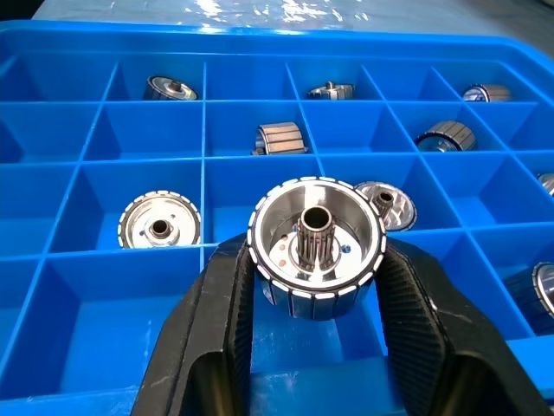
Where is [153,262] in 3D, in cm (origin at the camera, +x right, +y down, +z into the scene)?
(-4.3, 2.0, 12.6)

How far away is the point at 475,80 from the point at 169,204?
235 mm

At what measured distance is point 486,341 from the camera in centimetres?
6.1

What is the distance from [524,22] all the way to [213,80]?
1.590 feet

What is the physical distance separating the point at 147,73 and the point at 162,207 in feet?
0.380

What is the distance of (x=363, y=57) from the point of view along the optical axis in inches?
8.98

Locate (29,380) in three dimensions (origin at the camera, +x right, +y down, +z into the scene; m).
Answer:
(-0.075, 0.054, 0.106)

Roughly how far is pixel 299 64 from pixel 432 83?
9.6cm

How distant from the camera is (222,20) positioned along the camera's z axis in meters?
0.381

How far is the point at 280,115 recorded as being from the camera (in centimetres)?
19.7

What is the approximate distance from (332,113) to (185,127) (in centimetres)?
8.6

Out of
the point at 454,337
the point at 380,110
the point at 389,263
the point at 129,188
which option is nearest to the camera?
the point at 454,337

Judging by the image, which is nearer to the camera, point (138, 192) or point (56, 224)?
point (56, 224)

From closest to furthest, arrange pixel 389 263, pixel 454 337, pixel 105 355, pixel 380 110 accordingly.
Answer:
1. pixel 454 337
2. pixel 389 263
3. pixel 105 355
4. pixel 380 110

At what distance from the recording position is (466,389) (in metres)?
0.061

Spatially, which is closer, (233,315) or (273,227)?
(233,315)

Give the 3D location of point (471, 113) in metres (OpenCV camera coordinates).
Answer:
(0.123, -0.058, 0.206)

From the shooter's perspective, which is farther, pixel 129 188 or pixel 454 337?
pixel 129 188

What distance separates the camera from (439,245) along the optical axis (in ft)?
0.471

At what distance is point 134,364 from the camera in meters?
0.125

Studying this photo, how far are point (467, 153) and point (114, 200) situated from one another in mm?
180

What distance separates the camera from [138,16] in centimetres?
36.7

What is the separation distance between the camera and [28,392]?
0.105 metres
